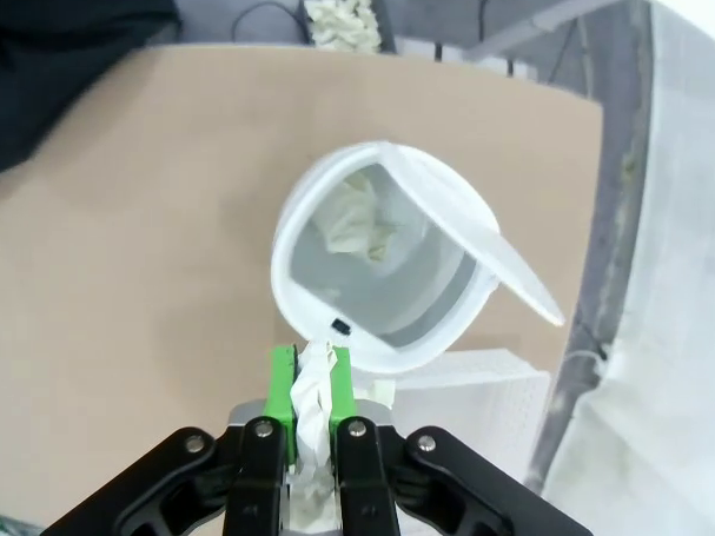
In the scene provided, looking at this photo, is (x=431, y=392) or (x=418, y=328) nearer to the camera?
(x=418, y=328)

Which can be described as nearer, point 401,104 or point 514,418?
point 401,104

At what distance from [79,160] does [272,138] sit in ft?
0.596

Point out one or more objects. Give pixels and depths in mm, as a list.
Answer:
- crumpled white paper wad (317,397): 125 mm
- bin (317,308): 260 mm

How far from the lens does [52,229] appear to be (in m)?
0.334

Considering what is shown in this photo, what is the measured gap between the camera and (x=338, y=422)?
11.1cm

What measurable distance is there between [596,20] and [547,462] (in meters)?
1.778

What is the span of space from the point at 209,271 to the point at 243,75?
0.574 ft

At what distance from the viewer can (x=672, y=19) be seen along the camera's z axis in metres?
1.084

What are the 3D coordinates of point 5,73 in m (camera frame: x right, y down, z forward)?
(-0.279, -0.157, 0.231)

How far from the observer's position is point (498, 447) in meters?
0.437

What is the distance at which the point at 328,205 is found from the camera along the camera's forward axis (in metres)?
0.360

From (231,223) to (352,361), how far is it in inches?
6.87

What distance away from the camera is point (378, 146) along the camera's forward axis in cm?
23.5

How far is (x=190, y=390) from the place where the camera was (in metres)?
0.400

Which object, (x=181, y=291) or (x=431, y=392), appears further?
(x=431, y=392)

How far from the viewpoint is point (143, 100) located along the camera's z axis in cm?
32.1

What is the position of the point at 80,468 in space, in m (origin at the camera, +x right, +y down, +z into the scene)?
(-0.338, 0.244, 0.407)
